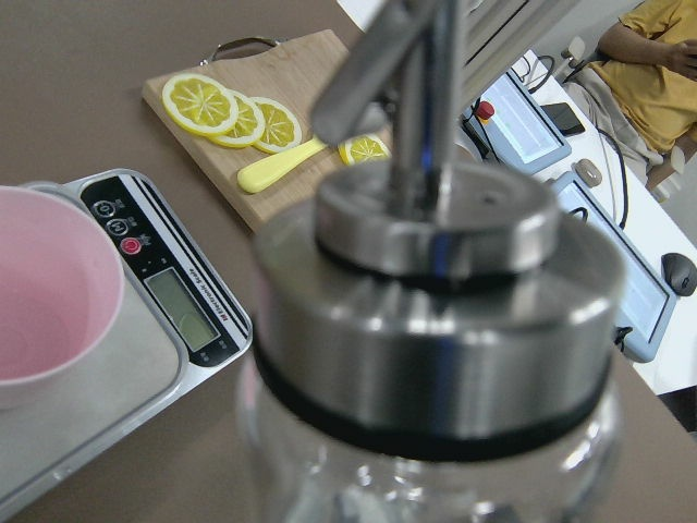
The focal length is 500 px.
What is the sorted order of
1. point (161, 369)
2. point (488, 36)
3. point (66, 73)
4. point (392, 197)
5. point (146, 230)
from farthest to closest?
point (488, 36), point (66, 73), point (146, 230), point (161, 369), point (392, 197)

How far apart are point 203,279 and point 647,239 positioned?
38.22 inches

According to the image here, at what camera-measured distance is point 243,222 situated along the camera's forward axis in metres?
0.393

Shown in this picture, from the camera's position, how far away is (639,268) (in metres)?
0.867

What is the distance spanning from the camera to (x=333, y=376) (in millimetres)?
227

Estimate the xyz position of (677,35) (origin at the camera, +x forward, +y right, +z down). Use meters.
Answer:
(1.627, 1.067, -0.730)

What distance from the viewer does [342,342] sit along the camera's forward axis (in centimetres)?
22.2

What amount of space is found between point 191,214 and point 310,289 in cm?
17.0

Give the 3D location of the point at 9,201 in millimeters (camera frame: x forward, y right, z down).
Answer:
(190, -129, -22)

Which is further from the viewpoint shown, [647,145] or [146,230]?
[647,145]

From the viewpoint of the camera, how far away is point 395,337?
0.215m

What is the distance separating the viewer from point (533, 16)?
1.525ft

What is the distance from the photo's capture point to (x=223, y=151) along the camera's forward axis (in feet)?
1.284

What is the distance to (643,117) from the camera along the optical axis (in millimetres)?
1636

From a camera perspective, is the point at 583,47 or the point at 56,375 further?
the point at 583,47

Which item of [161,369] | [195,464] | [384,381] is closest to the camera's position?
[384,381]

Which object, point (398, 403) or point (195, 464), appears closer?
point (398, 403)

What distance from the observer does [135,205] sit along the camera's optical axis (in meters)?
0.328

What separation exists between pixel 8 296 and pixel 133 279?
6.1cm

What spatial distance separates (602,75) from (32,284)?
6.199 ft

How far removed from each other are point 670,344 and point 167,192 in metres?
0.867

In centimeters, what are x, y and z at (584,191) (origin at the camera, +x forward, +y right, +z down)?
(89.0, 41.4, -12.1)

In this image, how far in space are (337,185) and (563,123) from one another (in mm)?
900
